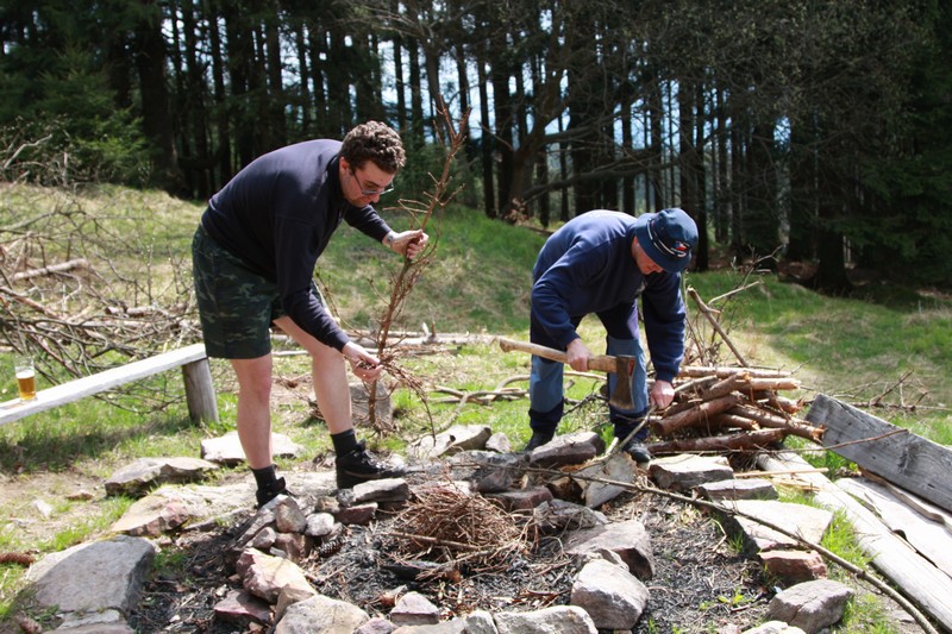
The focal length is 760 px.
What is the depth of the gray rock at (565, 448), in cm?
381.6
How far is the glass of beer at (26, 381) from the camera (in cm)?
416.0
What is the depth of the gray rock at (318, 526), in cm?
317.0
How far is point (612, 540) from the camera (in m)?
3.004
